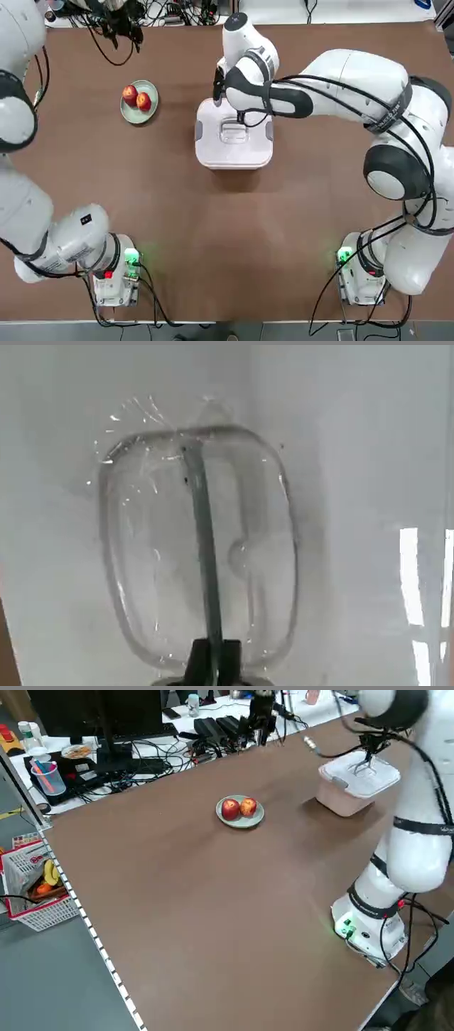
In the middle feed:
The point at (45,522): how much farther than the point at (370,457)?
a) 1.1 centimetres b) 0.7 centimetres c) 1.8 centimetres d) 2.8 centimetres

d) 2.8 centimetres

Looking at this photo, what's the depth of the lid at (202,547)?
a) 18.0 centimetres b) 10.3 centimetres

a) 18.0 centimetres

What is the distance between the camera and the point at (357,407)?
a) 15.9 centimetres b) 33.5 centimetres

a) 15.9 centimetres

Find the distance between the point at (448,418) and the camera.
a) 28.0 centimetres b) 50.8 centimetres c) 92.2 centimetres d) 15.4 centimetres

d) 15.4 centimetres

